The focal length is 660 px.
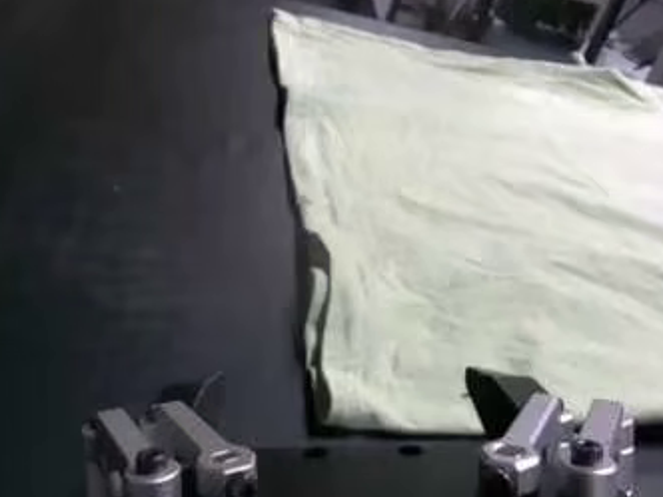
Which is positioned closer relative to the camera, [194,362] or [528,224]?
[194,362]

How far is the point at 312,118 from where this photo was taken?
0.437m

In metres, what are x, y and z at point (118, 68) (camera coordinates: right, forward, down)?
(-0.142, 0.430, -0.120)

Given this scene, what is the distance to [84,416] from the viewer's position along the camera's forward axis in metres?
0.222

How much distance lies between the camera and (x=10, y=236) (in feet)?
0.916

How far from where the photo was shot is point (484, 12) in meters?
2.293

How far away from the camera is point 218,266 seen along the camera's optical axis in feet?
0.990

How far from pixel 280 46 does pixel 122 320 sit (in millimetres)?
327

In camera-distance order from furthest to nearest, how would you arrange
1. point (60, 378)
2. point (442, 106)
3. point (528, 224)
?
point (442, 106) > point (528, 224) > point (60, 378)

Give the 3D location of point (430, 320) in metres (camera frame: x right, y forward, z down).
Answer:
(0.045, 0.304, 0.033)

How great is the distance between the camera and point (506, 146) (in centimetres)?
48.3

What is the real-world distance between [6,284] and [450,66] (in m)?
0.442

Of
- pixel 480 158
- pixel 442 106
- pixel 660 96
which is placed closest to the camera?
pixel 480 158

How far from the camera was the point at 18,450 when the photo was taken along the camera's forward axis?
206mm

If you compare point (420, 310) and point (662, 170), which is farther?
point (662, 170)

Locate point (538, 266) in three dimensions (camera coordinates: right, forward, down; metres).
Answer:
(0.114, 0.364, 0.010)

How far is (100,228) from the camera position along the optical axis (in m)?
0.299

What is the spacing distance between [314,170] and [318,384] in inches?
6.40

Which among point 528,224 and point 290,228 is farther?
point 528,224

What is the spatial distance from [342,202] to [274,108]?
114 millimetres

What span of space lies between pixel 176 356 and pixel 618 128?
470mm

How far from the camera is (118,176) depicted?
0.334m
